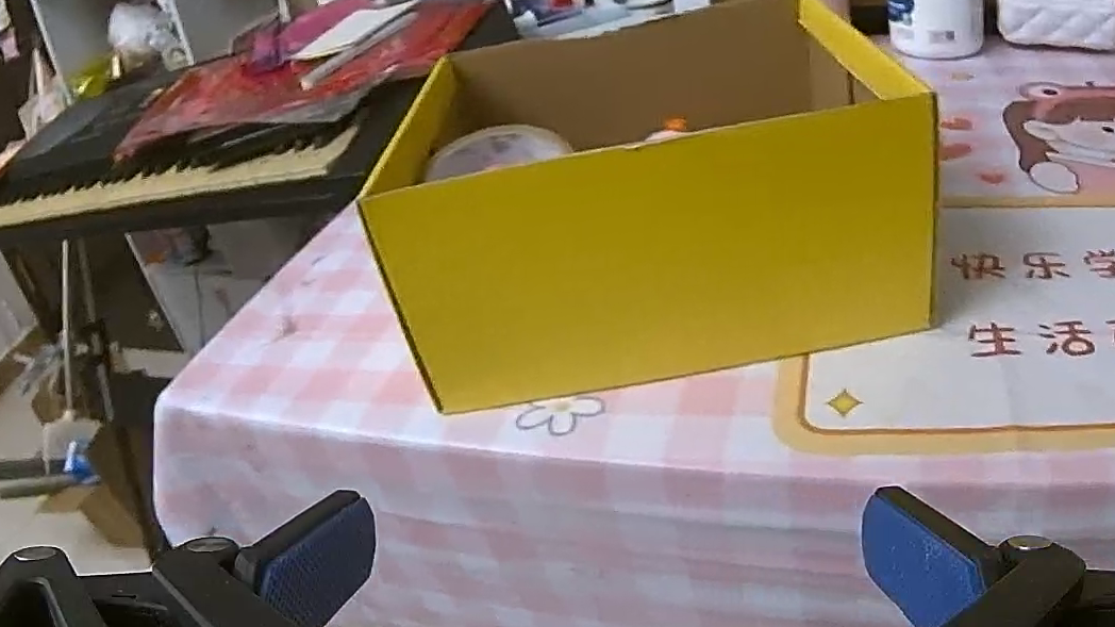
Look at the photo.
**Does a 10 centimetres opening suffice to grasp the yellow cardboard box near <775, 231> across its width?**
no

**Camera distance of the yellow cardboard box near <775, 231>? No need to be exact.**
13 inches

